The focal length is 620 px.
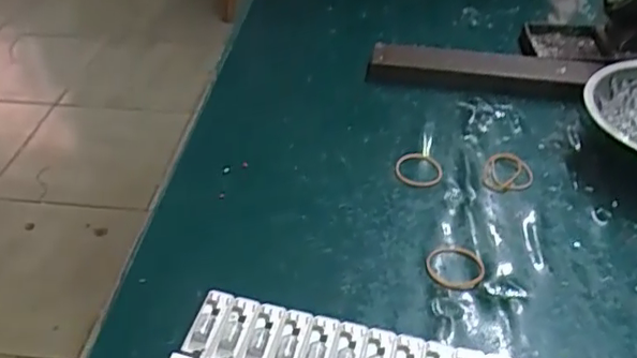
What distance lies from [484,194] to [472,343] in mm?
116

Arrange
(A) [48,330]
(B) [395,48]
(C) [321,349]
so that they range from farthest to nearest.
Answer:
(A) [48,330] → (B) [395,48] → (C) [321,349]

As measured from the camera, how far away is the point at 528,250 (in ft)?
1.19

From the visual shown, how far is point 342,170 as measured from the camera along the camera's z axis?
414 mm

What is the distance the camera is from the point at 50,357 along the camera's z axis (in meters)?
1.15

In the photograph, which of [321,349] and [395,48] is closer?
[321,349]

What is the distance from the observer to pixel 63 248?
54.24 inches

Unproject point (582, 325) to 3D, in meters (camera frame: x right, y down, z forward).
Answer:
(0.138, 0.076, 0.323)

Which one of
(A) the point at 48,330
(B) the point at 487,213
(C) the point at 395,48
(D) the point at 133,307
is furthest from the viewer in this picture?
(A) the point at 48,330

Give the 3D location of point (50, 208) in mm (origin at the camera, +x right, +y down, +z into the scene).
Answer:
(-638, 70, 1479)

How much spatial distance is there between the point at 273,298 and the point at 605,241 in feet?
0.66

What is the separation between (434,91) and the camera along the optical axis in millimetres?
480

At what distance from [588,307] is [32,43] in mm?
1952

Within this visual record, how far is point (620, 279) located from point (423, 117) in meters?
0.18

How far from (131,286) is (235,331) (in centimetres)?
7.1

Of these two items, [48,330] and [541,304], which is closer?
[541,304]

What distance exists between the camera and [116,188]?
1449mm

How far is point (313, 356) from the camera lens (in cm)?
30.4

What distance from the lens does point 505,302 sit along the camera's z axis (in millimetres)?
337

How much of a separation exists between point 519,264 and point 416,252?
2.31 inches

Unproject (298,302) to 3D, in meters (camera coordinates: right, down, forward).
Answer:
(-0.011, 0.067, 0.335)

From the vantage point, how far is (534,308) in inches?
13.18

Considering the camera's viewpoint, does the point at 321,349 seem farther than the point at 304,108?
No
